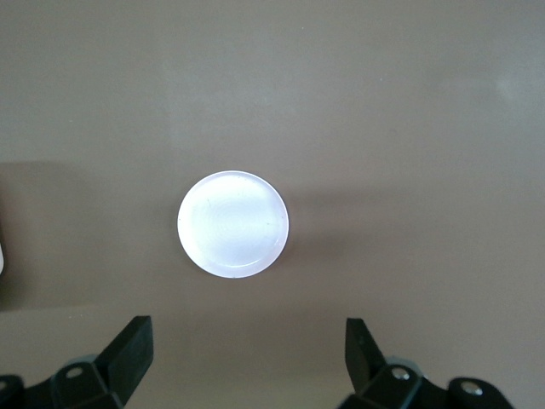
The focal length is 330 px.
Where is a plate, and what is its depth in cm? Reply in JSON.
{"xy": [233, 223], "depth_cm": 56.7}
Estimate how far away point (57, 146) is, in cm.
53.5
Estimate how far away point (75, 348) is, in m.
0.604
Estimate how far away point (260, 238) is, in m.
0.572
